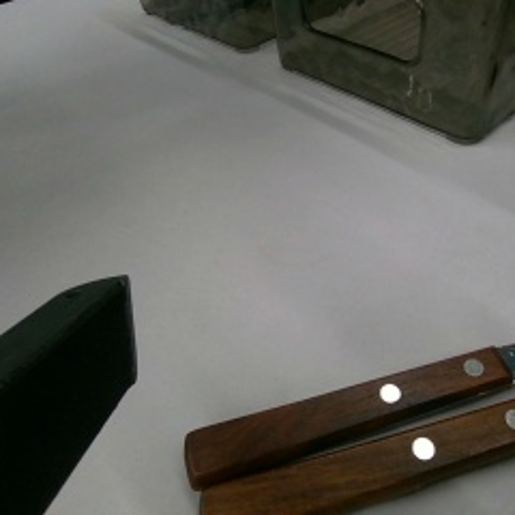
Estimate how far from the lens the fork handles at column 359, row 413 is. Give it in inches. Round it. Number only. 5
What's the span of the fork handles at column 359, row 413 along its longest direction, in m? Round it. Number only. 0.10
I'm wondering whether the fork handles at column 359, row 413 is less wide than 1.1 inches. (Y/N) Y
